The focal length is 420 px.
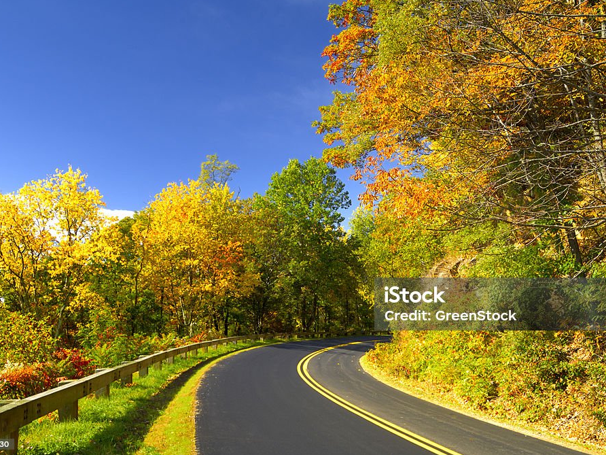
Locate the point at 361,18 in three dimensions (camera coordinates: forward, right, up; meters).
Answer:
(19.27, 2.70, 9.59)

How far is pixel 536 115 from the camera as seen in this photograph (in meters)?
11.8

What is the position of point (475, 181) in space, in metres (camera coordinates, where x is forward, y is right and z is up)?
(10.49, 4.32, 1.14)

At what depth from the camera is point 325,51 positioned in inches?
755

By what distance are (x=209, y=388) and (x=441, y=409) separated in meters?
6.75

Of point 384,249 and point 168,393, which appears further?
point 384,249

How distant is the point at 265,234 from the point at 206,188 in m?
7.39

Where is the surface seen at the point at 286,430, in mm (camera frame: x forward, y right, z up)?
(8475, -333, -4075)

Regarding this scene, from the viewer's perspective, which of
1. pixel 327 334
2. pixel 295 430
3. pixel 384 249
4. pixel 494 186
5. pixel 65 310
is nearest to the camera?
pixel 295 430

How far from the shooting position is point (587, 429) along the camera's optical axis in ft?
29.5

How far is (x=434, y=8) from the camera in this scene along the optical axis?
11287 millimetres

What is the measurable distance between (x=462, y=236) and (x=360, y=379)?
22.1ft

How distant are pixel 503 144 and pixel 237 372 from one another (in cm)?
1237

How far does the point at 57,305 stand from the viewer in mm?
25580

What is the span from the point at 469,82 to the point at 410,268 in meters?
11.2

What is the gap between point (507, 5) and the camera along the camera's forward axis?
8.56m

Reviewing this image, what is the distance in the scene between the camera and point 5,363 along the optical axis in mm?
9770

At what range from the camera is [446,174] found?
536 inches

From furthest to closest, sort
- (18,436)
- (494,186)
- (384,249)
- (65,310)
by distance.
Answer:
(65,310) → (384,249) → (494,186) → (18,436)

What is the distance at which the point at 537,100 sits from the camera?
39.1 feet

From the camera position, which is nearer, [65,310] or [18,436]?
[18,436]

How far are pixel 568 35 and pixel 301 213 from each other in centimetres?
3333
